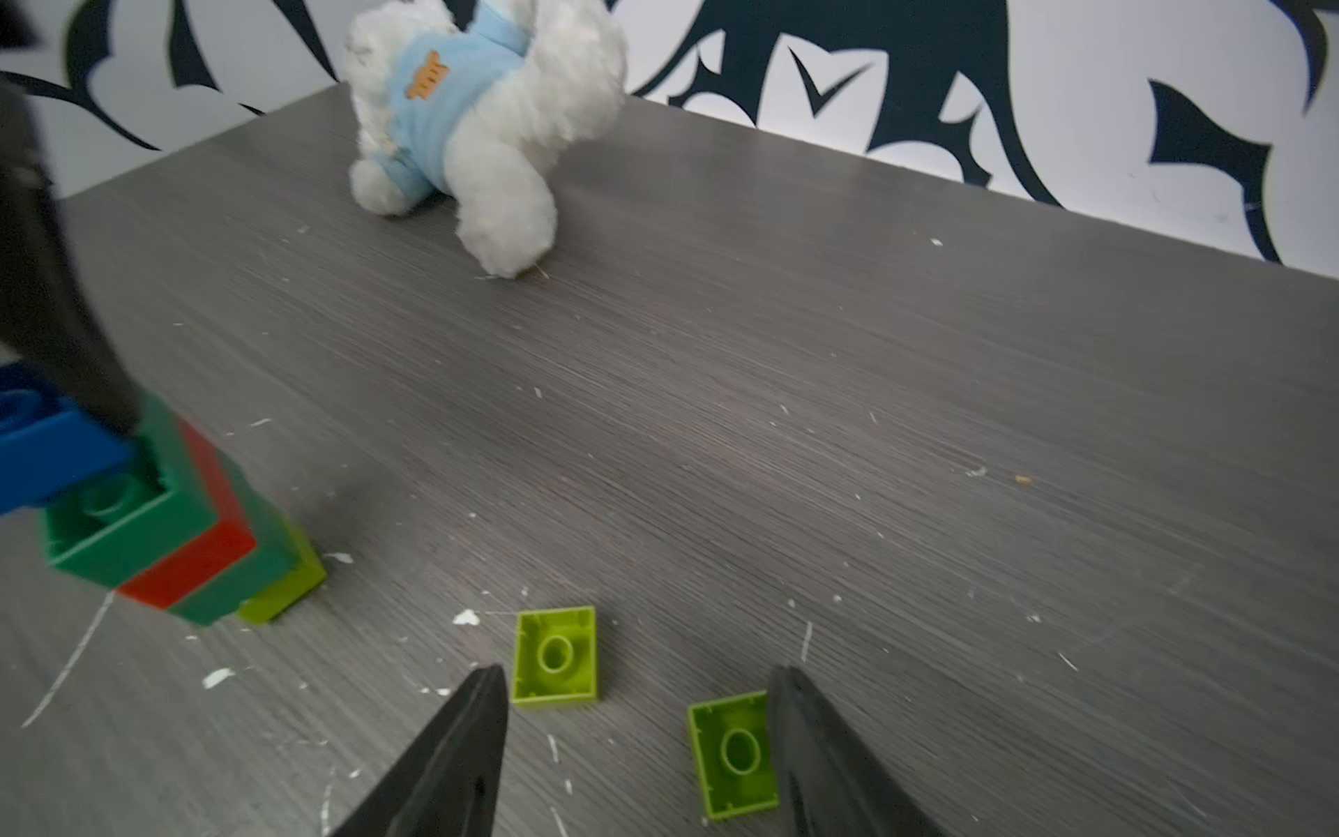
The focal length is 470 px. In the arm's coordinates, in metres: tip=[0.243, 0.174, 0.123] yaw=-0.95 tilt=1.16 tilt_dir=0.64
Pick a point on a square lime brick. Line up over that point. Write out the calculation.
Square lime brick: pixel (555, 635)
Spot straight below the gripper: (660, 764)
Error right in the image ≈ -0.043 m
Error up in the image ≈ 0.040 m
Image right, in the arm's axes = (cos(yaw), sin(yaw)) = (cos(-0.95), sin(-0.95)) = (0.582, -0.813)
Image up, in the arm's axes = (-sin(yaw), cos(yaw)) = (0.813, 0.582)
Move = error right × image right + error up × image up = -0.043 × (0.582, -0.813) + 0.040 × (0.813, 0.582) = (0.007, 0.058) m
New position = tip + move = (0.243, 0.174) + (0.007, 0.058) = (0.250, 0.232) m
Length of the move = √(0.007² + 0.058²) = 0.058 m
Lined up before the move (within 0.02 m)? 0.058 ≥ 0.02, so no
